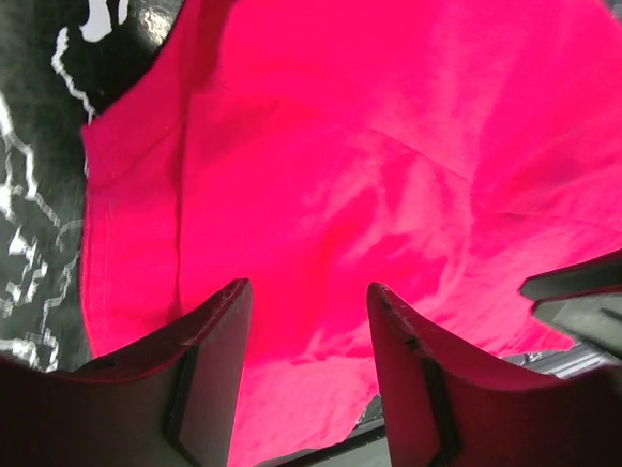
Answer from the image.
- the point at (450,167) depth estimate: 0.219 m
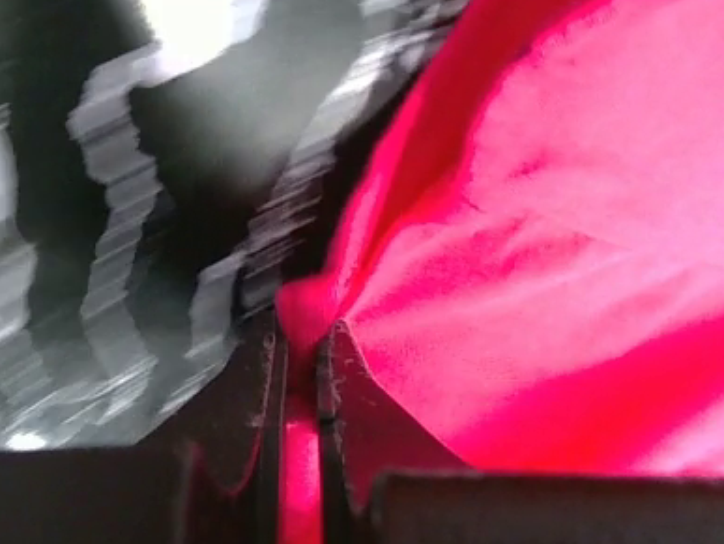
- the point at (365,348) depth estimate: 0.127 m
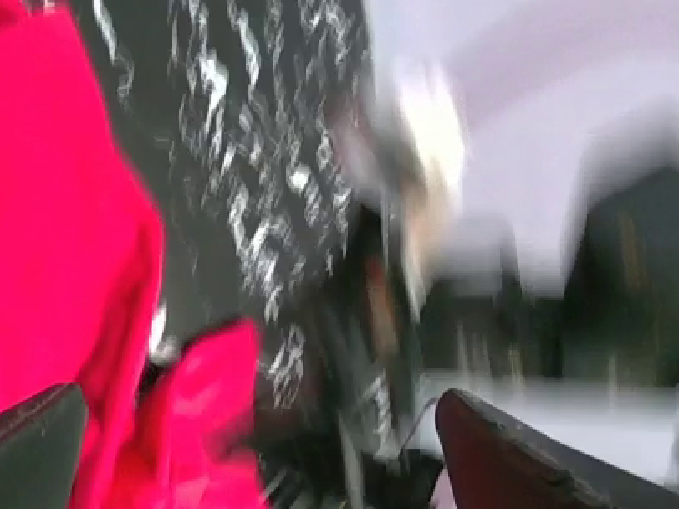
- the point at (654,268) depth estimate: 0.212 m
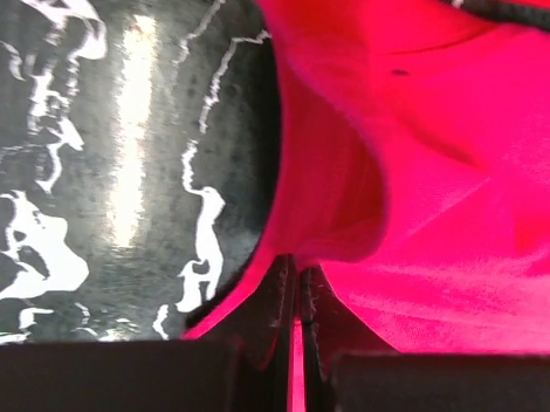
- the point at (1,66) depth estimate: 0.133 m
